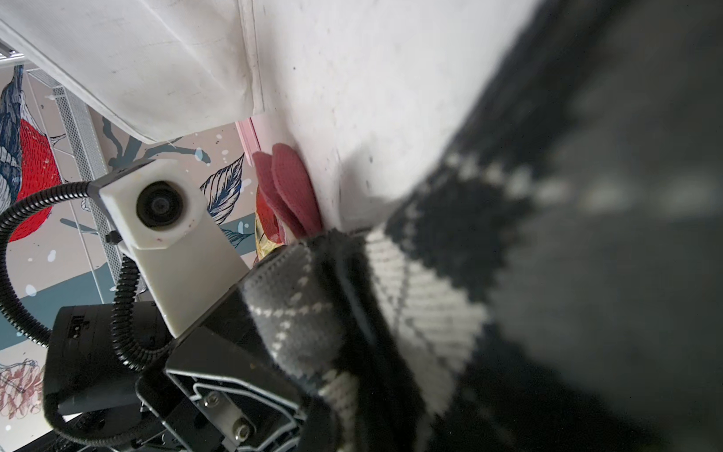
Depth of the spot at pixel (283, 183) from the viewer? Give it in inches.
5.9 in
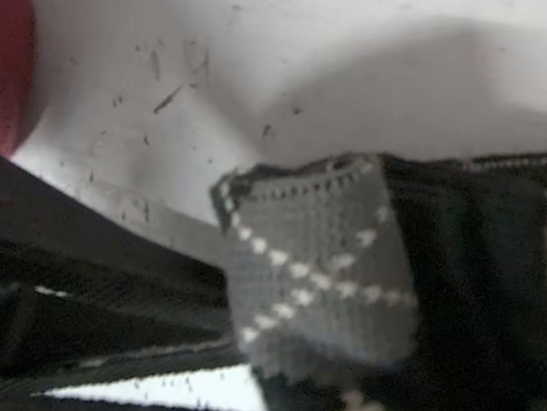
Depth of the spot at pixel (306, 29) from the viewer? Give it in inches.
4.3 in
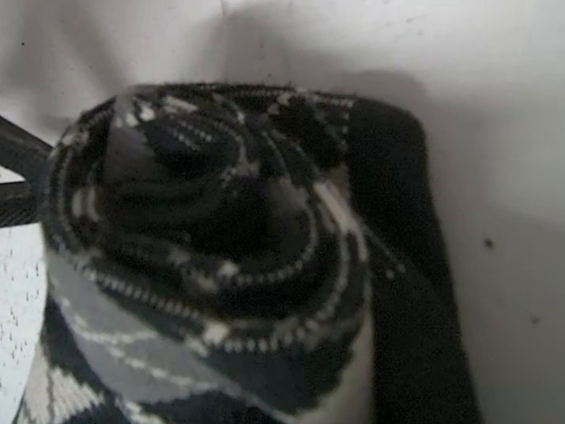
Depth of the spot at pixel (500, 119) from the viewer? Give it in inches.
3.2 in
